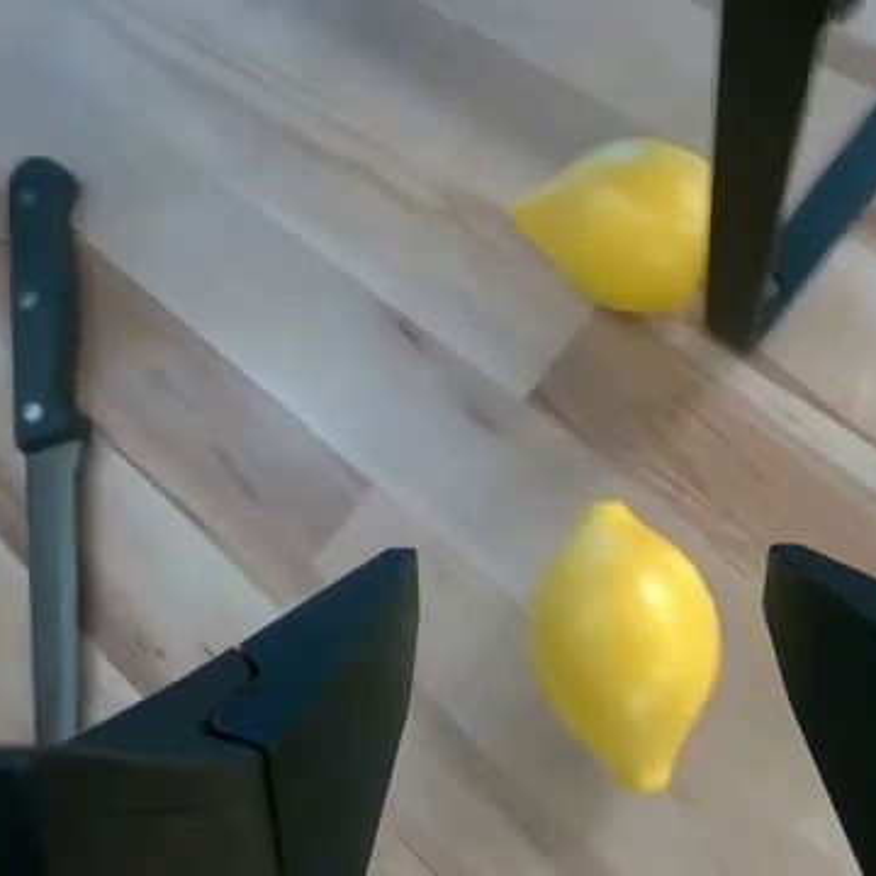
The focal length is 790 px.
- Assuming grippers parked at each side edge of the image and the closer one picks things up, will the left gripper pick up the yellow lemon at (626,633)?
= no
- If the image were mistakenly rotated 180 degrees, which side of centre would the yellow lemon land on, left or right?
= left
